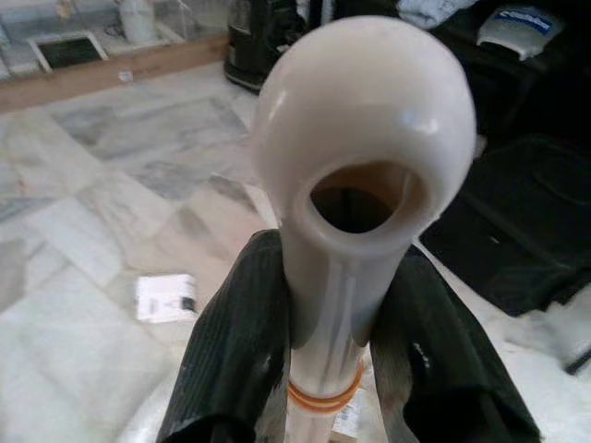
Who's farther from the camera here, the point at (297, 363) or the point at (570, 352)? Format: JSON
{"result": "point at (570, 352)"}
distance the point at (307, 38) and the point at (28, 257)
(in mm) Format: JSON
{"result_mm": 1112}
Need depth of the point at (158, 411) from the camera. (in mm) Format: JSON
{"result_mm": 721}
Roughly how much farther back than the point at (307, 38) is the point at (28, 257) in mm? Format: JSON
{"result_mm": 869}
